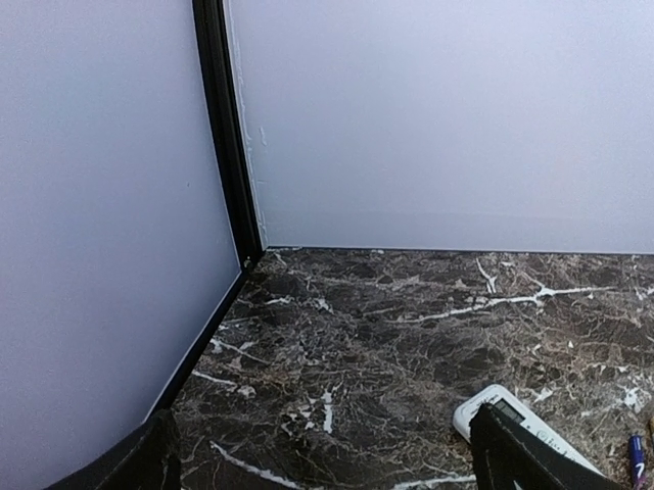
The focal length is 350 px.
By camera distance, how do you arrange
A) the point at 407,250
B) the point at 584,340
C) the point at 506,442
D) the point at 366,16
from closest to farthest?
the point at 506,442 < the point at 584,340 < the point at 366,16 < the point at 407,250

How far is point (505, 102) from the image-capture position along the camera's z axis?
363 mm

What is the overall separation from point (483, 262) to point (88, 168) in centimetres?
43.3

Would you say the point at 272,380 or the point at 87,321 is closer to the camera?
the point at 87,321

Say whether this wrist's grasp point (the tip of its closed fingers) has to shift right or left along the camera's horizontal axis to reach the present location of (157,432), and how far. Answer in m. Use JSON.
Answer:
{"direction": "left", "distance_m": 0.047}

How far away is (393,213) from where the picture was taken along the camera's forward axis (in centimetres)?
46.6

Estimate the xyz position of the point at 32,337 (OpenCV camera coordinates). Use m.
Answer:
(-0.194, 0.062, 0.176)

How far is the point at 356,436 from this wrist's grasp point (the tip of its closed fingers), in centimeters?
16.1

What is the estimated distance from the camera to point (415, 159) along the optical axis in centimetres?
42.5

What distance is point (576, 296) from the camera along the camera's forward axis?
12.57 inches

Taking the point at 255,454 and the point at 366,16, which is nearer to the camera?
the point at 255,454

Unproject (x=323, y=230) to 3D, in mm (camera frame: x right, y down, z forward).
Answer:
(7, -23, 500)

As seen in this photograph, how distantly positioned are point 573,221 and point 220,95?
51.4 cm

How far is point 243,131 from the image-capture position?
0.457m

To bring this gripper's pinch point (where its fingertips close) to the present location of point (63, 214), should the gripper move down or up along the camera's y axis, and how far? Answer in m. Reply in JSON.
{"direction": "up", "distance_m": 0.078}

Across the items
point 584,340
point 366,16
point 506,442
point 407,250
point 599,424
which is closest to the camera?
point 506,442

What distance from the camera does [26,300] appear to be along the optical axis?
176mm

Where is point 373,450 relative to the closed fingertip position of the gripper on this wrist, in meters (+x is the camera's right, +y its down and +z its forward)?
(0.036, 0.089, 0.122)

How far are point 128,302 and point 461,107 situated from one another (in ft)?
1.383

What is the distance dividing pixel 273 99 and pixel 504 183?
320 mm

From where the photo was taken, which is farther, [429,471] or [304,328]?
[304,328]

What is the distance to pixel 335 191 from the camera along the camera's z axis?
46.8cm

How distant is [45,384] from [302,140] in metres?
0.394

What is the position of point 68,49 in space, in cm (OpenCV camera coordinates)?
(-19.8, -15.7, 19.8)

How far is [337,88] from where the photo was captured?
40.5 centimetres

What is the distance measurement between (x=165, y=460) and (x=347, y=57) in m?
0.427

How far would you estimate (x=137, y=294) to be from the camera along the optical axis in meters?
0.297
